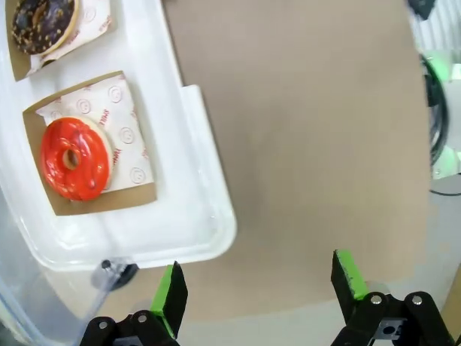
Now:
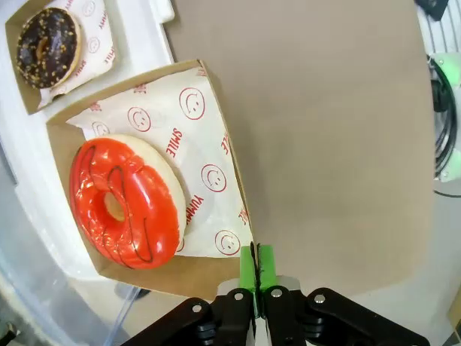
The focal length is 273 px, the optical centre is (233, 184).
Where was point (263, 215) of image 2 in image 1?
[253, 197]
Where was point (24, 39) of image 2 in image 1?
[22, 5]
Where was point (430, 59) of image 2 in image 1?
[420, 55]
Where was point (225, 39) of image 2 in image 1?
[221, 12]
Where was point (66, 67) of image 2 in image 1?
[60, 32]
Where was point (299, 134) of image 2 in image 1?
[293, 110]
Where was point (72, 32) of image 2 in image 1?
[71, 0]
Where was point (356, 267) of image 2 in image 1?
hidden
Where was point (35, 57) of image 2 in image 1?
[31, 23]
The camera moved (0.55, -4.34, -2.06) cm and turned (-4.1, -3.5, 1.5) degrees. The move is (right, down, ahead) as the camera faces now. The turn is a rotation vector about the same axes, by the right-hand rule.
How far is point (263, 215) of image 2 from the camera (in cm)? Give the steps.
Same point in image 1: (253, 197)
Lens distortion: small
With the camera's turn undone = (253, 197) rotated by (4.1, 3.5, -1.5) degrees = (270, 177)
Shift in y = 177 - 215 = -38 px
Pixels from centre = 177 - 184 = -7 px
Depth = (focal length * move down - pixels from centre * move ahead) / shift = (273 * (-4.34) - (-7) * (-2.06)) / (-38) = (-1184.82 - 14.42) / (-38) = -1199.24 / (-38) = 31.6 cm
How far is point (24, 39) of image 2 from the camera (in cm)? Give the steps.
Same point in image 1: (22, 5)
Lens distortion: too large to triangulate
Depth by eye: about 21.0 cm
